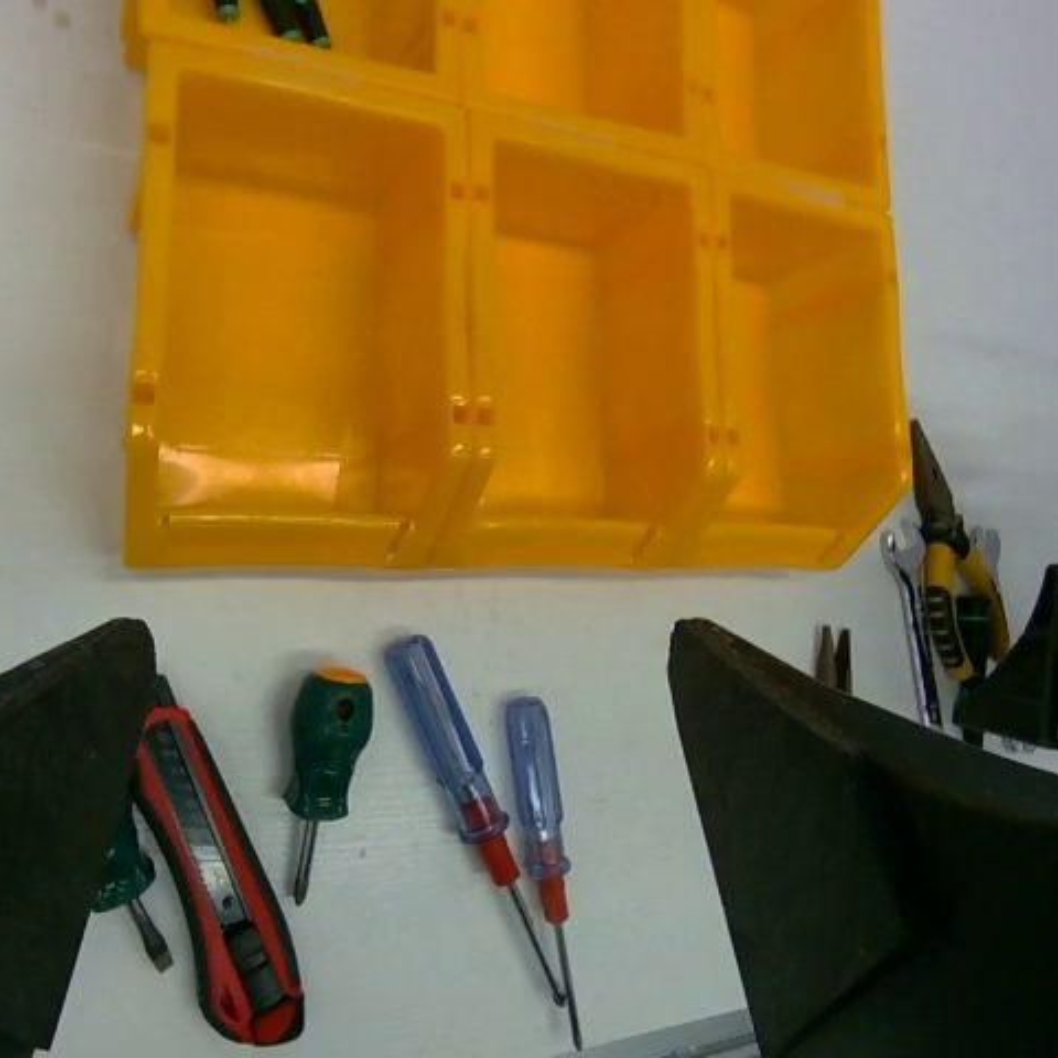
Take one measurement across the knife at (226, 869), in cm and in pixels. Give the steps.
Actual size ≈ 3.2 cm
Opposite edges: (176, 885), (258, 859)
Size in pixels = √((258 − 176)² + (885 − 859)²) = 86 px
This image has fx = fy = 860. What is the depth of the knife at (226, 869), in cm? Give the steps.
Distance from the camera = focal length × actual size / size in pixels = 860 × 3.2 / 86 = 32.0 cm
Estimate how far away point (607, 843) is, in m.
0.421
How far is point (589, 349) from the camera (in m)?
0.434
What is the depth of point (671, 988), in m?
0.430
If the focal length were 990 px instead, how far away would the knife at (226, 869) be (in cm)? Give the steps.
Distance from the camera = focal length × actual size / size in pixels = 990 × 3.2 / 86 = 36.8 cm
